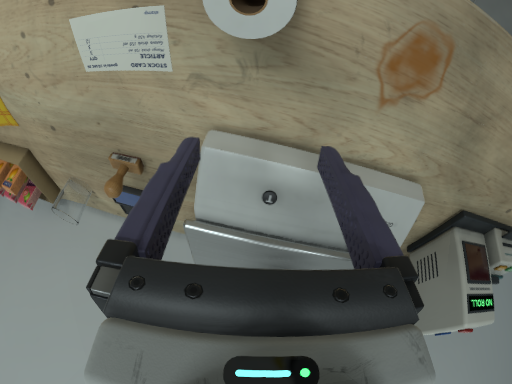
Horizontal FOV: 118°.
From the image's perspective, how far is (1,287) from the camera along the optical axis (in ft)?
1.433

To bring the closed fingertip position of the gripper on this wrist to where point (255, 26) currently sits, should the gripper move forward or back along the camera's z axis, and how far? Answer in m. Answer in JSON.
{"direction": "back", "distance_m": 0.028}

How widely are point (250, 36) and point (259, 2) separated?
37mm

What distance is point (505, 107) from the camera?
0.556ft

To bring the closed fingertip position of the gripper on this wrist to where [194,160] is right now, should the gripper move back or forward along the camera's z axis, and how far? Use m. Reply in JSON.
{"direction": "back", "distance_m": 0.019}

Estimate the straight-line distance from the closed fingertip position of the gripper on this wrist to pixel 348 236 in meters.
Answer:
0.085

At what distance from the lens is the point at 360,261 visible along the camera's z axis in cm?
9.2

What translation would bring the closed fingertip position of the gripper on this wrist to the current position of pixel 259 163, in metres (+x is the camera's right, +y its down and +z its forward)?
(0.001, -0.005, 0.110)

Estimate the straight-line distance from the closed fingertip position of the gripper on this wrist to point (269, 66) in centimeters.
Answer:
10.6

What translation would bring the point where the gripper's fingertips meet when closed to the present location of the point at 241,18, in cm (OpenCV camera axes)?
(-1.2, -8.5, -3.2)

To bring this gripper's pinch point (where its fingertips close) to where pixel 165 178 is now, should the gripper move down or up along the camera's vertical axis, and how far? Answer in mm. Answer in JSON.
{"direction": "down", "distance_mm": 21}

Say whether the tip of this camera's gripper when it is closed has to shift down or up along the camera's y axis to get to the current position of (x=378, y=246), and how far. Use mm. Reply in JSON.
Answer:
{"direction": "down", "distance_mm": 48}

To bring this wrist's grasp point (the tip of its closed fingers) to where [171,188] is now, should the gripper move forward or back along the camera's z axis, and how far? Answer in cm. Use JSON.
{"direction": "back", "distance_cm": 5.7}

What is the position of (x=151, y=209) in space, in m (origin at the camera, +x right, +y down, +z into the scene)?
(-0.042, 0.007, 0.095)

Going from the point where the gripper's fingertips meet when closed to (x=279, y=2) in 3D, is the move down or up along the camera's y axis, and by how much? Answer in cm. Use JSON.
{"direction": "up", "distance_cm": 8.9}

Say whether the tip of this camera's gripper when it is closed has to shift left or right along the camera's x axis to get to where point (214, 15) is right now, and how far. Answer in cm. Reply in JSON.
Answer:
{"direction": "left", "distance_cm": 3.0}

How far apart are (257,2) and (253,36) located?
0.121 ft

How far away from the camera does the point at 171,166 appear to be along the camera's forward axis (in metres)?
0.124

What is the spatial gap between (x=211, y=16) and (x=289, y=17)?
5.1cm

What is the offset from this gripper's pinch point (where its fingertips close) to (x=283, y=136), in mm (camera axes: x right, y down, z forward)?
(30, -40, 127)
